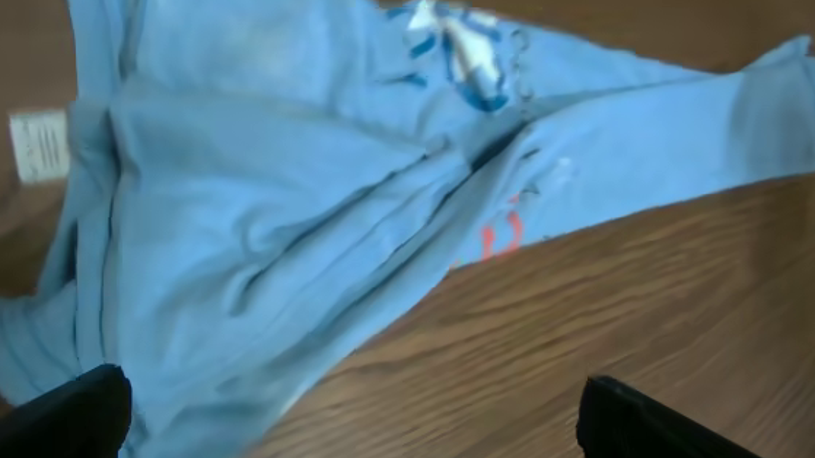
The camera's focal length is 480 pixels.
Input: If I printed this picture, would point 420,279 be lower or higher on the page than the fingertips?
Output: Higher.
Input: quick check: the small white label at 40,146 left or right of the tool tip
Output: left
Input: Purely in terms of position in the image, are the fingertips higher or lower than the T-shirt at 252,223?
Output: Lower.
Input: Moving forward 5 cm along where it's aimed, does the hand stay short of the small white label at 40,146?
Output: Yes.
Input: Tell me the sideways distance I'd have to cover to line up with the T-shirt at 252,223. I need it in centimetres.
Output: 4.3 to the left
